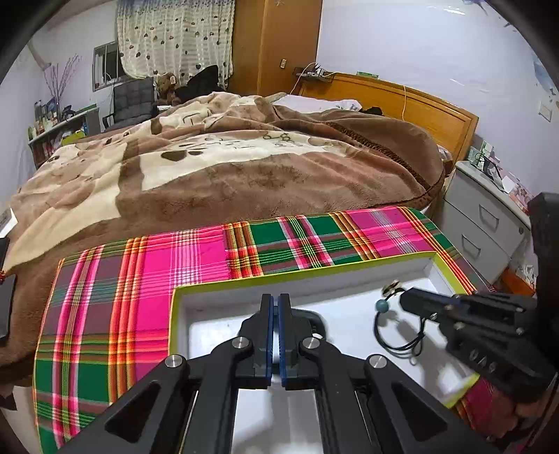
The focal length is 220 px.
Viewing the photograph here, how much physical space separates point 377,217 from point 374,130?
0.60m

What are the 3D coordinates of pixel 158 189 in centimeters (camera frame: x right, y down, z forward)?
(-26.5, -12.3, 41.5)

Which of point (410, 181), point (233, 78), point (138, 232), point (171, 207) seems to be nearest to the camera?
point (138, 232)

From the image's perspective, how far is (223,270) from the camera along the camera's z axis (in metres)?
0.21

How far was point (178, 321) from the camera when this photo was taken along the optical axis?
5.51 inches

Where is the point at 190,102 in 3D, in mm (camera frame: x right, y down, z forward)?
(-497, -814, 963)

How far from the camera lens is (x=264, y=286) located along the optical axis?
0.557 ft

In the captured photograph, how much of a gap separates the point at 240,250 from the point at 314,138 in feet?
2.31

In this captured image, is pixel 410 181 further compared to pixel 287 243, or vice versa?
pixel 410 181

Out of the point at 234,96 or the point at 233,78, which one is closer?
the point at 234,96

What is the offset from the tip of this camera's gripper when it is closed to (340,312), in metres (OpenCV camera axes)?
(0.057, 0.027, 0.049)

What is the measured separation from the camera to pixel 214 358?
69mm

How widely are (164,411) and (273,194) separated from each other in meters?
0.43

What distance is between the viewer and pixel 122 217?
0.34 m

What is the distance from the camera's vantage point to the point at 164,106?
1.50m

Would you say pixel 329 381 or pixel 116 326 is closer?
pixel 329 381

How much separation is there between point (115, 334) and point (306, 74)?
195.5cm

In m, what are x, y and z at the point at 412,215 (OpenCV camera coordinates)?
(0.239, -0.050, 0.321)

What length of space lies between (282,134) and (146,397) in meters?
0.85

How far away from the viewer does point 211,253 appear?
0.727ft

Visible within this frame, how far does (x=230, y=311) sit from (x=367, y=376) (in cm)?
13.0

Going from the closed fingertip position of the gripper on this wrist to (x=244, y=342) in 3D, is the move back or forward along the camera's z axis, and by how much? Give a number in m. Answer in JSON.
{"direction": "back", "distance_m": 0.052}

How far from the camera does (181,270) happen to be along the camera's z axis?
20.1 centimetres

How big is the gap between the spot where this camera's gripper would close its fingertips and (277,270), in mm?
83

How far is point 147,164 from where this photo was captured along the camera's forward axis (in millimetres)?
493

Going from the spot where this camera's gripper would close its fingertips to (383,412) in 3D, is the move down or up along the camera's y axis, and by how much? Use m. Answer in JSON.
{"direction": "down", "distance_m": 0.017}

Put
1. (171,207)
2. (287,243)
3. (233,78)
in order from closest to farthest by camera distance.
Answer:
(287,243)
(171,207)
(233,78)
